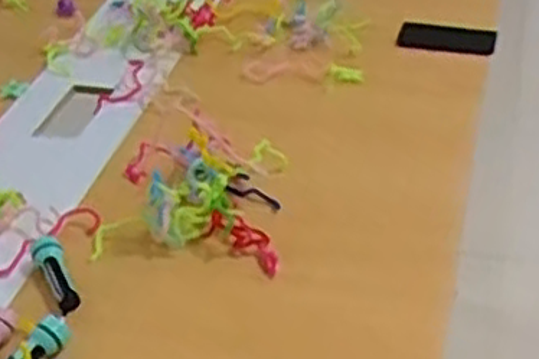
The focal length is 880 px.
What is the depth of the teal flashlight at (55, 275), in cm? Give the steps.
Edge pixels: (37, 237), (76, 309)
Real span ≈ 9.3 cm
Span in the image = √((76 - 37)² + (309 - 237)²) = 82 px
Depth = focal length × real span / span in the image = 880 × 9.3 / 82 = 99.8 cm
